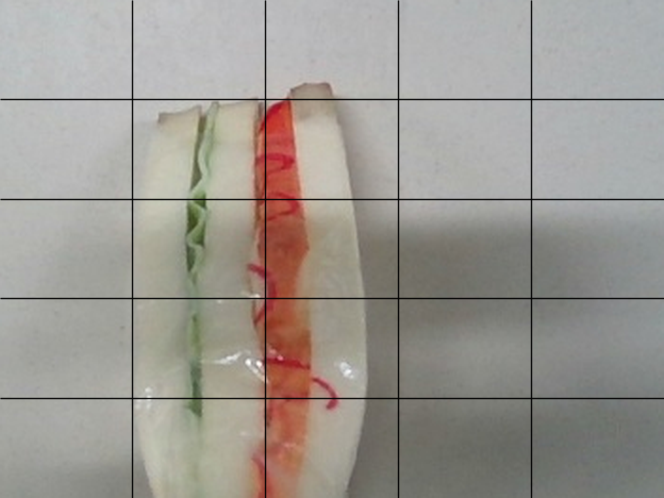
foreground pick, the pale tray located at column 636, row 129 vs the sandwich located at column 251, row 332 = sandwich
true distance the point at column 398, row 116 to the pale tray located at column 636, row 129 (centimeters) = 7
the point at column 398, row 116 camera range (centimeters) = 21
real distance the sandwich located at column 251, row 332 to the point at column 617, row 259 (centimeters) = 12
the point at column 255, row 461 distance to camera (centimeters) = 14
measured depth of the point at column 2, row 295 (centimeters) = 21
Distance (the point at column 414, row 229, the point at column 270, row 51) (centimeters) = 6
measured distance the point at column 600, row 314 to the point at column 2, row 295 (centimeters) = 18
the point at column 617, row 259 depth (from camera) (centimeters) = 22
